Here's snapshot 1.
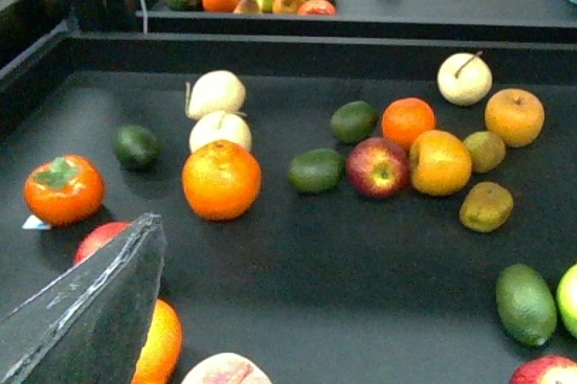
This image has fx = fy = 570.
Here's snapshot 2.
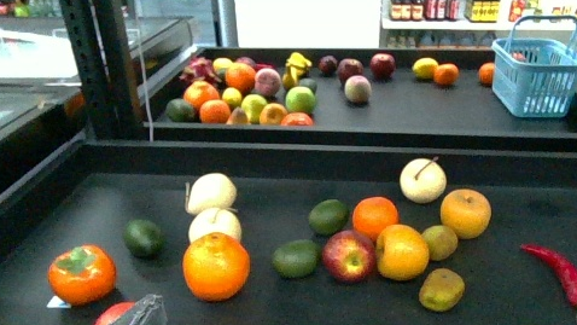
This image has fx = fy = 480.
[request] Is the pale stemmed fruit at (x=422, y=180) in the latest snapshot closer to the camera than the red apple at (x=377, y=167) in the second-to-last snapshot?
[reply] nope
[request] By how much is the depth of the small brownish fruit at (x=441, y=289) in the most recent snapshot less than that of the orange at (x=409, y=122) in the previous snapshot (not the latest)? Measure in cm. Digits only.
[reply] 11
